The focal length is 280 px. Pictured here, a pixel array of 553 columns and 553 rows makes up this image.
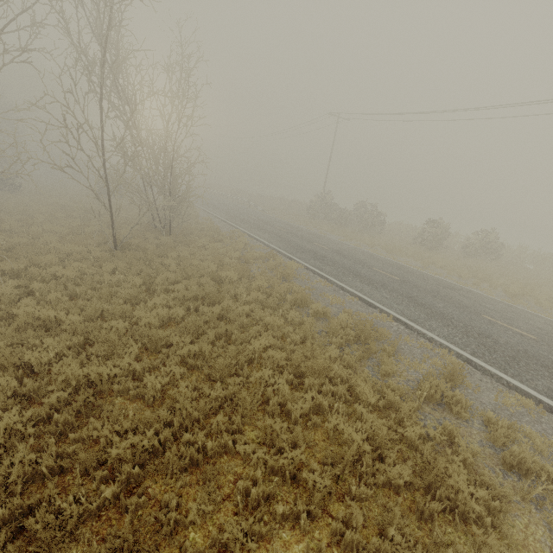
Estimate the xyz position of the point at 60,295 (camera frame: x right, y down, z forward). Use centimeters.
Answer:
(-662, 57, 845)

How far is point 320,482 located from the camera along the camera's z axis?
4508mm

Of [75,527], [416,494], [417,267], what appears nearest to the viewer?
[75,527]

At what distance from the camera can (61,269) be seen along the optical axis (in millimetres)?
10422

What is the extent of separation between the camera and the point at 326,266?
15.3 metres

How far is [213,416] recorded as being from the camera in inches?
221

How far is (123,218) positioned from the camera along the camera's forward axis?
841 inches

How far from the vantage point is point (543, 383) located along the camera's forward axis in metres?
7.41

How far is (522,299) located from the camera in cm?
1410

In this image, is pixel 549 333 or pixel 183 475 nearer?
pixel 183 475

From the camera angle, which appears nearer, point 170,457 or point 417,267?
point 170,457

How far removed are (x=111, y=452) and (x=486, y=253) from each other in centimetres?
2699

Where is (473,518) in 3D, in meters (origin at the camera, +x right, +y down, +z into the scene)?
(3.05, 3.76, 4.29)

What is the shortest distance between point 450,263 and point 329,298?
13.4m

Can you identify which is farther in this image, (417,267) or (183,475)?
(417,267)

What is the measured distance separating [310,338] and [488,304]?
966 cm

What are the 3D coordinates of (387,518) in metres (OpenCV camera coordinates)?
(1.62, 3.53, 4.04)

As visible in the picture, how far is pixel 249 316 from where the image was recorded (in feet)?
31.7

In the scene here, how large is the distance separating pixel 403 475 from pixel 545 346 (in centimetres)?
846

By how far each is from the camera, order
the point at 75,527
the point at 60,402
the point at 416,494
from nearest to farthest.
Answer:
the point at 75,527 < the point at 416,494 < the point at 60,402

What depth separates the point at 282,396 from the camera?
5.84 metres

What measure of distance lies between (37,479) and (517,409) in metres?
9.63

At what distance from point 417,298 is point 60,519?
12.6 meters
